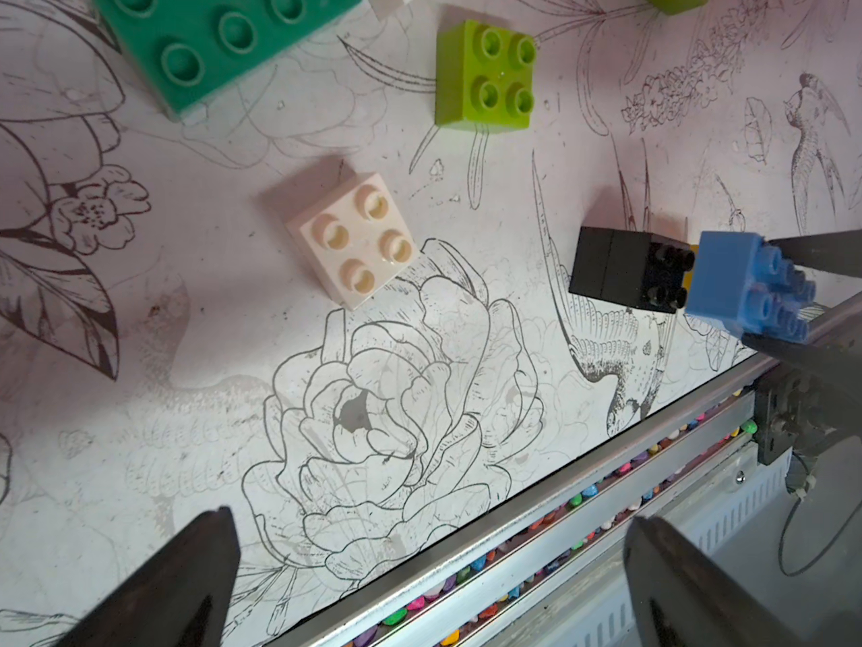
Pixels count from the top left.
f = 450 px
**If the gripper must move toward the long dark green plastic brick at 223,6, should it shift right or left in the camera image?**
left

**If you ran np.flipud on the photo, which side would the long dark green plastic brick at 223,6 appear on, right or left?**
left

